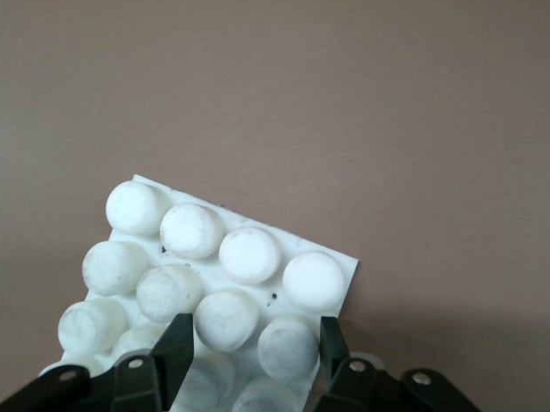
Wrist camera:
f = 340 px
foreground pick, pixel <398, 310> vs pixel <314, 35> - Pixel <398, 310>
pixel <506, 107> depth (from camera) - 6.5 inches
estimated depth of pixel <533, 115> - 6.4 inches
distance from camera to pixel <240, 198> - 7.2 inches
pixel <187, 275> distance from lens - 6.6 inches
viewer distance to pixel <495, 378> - 5.9 inches
